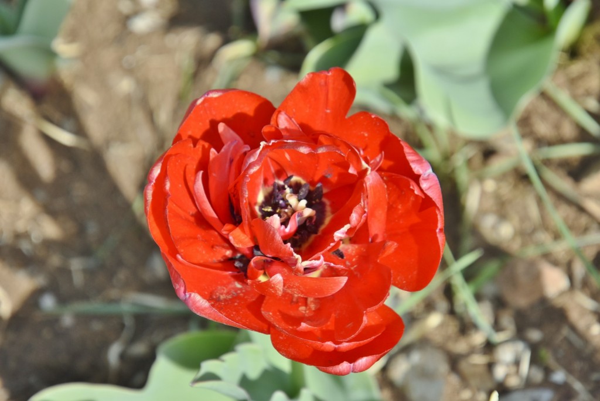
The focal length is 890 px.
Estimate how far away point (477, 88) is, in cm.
33.3
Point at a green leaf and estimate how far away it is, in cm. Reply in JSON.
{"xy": [518, 59], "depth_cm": 33.4}
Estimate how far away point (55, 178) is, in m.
0.380
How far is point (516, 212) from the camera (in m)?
0.371
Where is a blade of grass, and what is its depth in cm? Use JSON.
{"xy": [119, 308], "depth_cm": 35.1}
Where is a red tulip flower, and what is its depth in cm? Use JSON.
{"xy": [296, 219], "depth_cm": 25.6}
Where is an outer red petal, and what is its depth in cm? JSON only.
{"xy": [339, 350], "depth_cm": 24.5}
